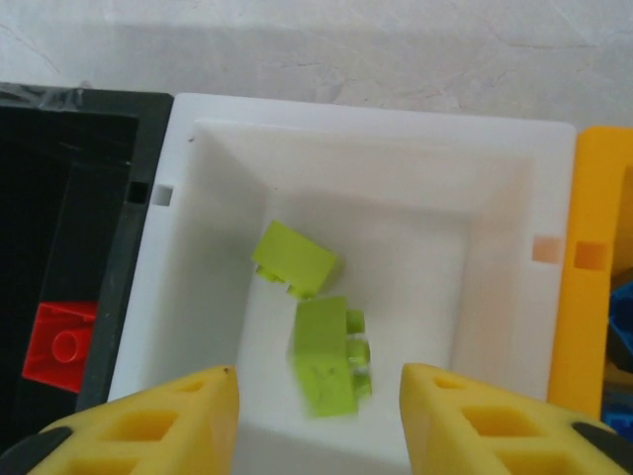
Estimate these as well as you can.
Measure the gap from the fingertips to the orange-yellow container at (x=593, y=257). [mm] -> 75 mm
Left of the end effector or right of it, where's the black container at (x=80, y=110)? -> Left
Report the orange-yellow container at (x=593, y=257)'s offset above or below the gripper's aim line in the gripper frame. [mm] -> Up: 26 mm
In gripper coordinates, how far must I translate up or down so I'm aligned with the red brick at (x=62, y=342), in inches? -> Down: 1.5 in
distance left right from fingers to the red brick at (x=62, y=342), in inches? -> Left: 4.2 in
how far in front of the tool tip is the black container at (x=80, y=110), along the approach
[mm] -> 71 mm
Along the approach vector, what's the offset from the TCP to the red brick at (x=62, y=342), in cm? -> 5.7 cm
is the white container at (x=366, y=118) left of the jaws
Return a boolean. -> False
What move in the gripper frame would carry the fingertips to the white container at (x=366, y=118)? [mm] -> Right: 14 mm / up: 54 mm / forward: 51 mm
